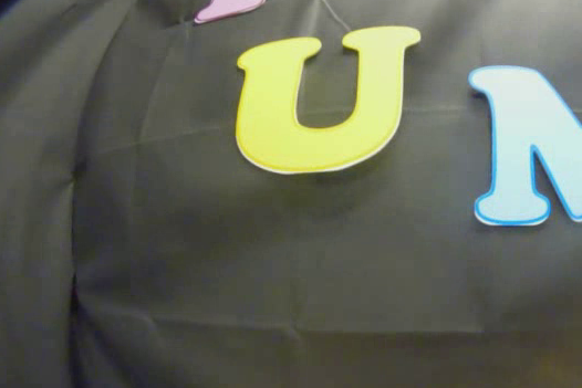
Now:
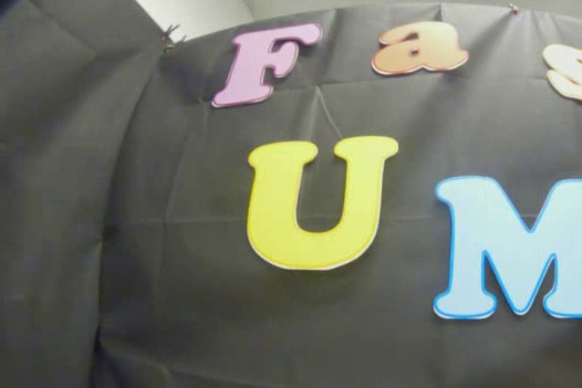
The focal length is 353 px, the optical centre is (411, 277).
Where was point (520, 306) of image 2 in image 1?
[578, 211]
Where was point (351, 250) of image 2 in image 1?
[368, 144]
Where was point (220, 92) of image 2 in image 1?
[204, 9]
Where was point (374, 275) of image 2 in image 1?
[398, 179]
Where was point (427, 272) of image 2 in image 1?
[464, 171]
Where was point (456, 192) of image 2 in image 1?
[494, 81]
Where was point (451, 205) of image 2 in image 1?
[489, 95]
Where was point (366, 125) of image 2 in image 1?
[380, 19]
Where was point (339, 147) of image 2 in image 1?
[348, 38]
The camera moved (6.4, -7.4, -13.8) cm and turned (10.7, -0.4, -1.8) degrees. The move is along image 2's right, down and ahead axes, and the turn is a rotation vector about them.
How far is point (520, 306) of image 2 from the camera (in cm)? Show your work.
Same point in image 1: (578, 211)
Lens distortion: too large to triangulate
Depth ≈ 66.9 cm
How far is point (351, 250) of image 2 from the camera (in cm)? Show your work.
Same point in image 1: (368, 144)
Lens distortion: too large to triangulate
Depth ≈ 72.7 cm
